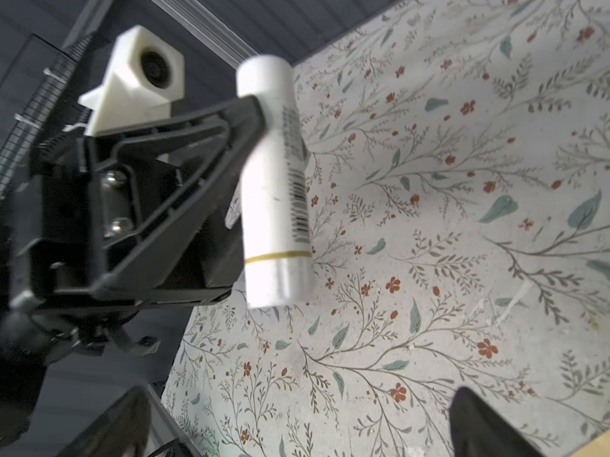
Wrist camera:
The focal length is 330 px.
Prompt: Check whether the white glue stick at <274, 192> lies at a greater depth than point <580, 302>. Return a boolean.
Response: false

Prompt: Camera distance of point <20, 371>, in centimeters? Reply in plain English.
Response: Along the camera's viewing axis, point <20, 371> is 18.9 cm out.

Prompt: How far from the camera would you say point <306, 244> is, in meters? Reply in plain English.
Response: The range from the camera to point <306, 244> is 0.117 m.

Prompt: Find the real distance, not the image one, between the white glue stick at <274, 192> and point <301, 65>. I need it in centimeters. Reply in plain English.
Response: The estimated distance from point <301, 65> to the white glue stick at <274, 192> is 69.5 cm.

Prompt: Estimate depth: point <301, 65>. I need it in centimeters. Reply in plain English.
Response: Looking through the camera, point <301, 65> is about 72.7 cm away.

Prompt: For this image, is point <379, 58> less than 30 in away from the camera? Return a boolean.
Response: true

